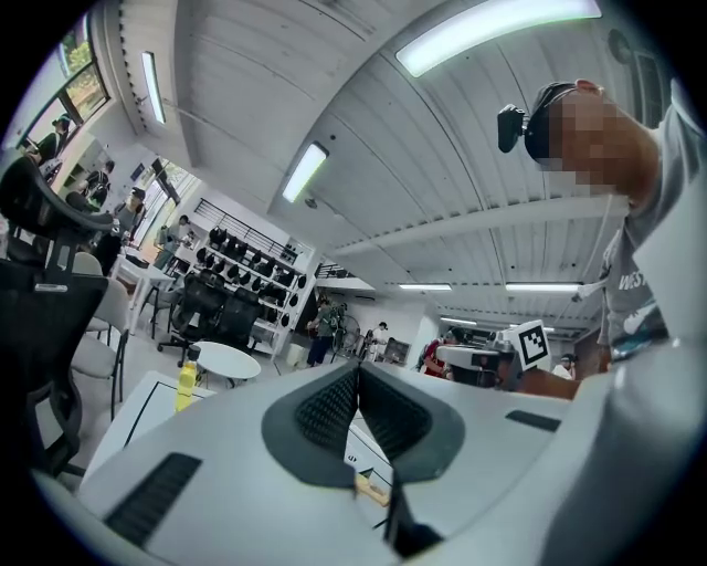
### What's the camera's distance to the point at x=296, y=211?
313 cm

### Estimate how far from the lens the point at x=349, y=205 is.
246 cm

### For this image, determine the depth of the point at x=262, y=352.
298 cm

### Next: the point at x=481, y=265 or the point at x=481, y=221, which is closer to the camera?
the point at x=481, y=221

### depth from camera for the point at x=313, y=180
218 cm

